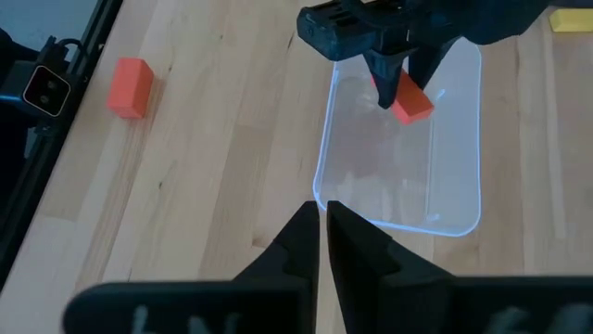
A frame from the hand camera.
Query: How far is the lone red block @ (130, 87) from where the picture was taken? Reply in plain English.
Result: About 33.2cm.
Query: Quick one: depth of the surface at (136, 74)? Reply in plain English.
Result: 33.7cm.
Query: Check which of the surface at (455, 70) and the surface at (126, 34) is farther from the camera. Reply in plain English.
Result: Farther: the surface at (126, 34)
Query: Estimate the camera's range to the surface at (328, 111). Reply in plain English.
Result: The depth is 35.9cm.
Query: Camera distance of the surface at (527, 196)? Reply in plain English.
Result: Estimated at 33.4cm.
